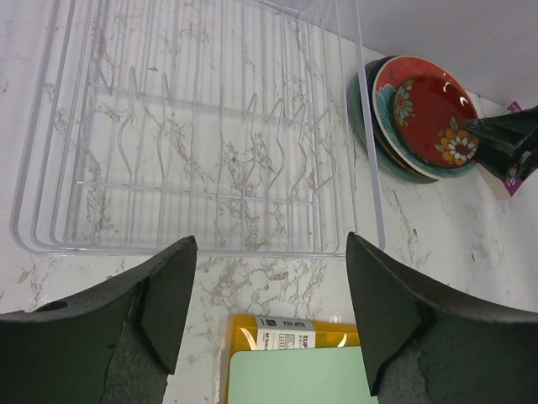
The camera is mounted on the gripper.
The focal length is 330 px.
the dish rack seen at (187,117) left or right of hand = left
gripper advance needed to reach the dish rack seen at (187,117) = 10.1 inches
